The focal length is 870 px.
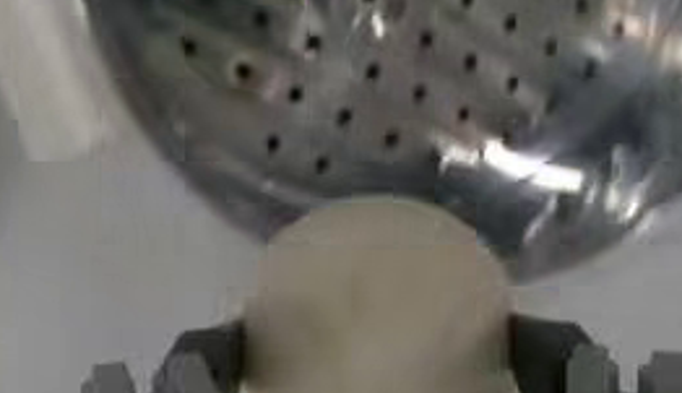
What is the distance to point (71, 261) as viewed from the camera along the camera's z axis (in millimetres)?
512

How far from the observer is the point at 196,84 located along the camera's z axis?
347 millimetres

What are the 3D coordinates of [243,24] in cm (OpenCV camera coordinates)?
(-3.9, -7.0, 34.8)

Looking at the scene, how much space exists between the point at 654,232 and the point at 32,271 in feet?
1.415

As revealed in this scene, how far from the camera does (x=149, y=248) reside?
524 mm

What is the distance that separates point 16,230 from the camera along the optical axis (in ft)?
1.627

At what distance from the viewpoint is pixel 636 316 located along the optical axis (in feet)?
2.146

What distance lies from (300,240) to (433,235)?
0.119ft

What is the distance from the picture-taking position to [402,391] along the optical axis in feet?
0.739

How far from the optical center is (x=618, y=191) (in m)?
0.351

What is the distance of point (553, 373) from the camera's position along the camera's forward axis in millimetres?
215

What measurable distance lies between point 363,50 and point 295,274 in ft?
0.501

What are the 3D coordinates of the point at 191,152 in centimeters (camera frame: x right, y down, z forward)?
(-5.1, -1.5, 29.3)

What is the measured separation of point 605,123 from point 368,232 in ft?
0.604

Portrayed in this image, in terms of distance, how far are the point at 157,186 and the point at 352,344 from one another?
0.309 meters

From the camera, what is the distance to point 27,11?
27.3 centimetres

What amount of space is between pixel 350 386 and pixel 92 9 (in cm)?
13.7

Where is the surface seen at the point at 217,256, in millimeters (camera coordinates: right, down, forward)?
(-76, 36, 538)
